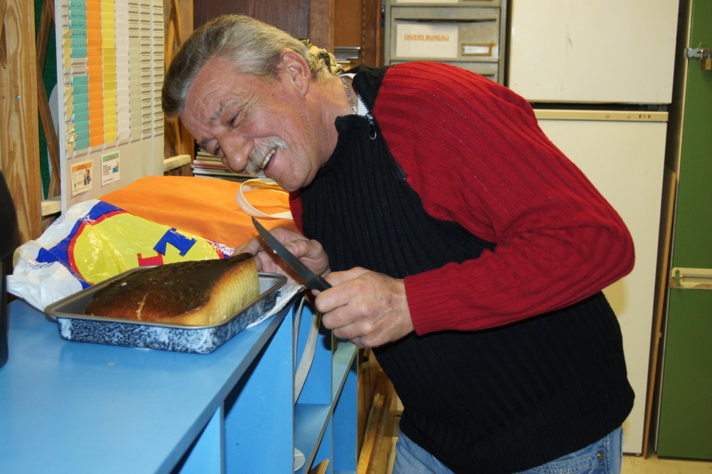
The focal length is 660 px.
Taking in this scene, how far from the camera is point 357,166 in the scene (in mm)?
1141

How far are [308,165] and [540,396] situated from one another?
0.54m

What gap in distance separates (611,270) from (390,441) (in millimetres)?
1900

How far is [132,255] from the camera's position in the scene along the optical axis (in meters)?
1.25

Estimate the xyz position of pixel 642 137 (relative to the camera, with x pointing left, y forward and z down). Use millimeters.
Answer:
(-1088, 2521, -378)

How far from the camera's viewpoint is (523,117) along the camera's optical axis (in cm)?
100

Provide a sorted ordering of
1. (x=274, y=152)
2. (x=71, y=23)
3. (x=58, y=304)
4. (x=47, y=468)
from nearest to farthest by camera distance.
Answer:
(x=47, y=468)
(x=58, y=304)
(x=274, y=152)
(x=71, y=23)

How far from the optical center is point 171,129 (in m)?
2.04

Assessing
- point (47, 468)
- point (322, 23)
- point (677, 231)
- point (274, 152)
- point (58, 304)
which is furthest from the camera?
point (677, 231)

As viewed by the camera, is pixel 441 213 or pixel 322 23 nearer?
pixel 441 213

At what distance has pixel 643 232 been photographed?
2.58 meters

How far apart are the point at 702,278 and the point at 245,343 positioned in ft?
7.35

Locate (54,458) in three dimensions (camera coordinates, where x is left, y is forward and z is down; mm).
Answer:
(263, 580, 194)

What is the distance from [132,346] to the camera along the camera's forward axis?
2.77 ft

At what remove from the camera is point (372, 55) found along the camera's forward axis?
112 inches

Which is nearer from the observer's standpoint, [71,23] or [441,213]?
[441,213]

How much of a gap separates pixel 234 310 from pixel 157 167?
41.3 inches

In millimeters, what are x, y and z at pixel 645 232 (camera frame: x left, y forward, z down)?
(-1123, 2576, -18)

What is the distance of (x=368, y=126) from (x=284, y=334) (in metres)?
0.37

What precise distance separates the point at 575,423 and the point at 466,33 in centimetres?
183

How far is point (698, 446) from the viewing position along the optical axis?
2.70 metres

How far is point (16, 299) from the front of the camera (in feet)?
3.84

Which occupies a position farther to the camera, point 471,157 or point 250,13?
point 250,13
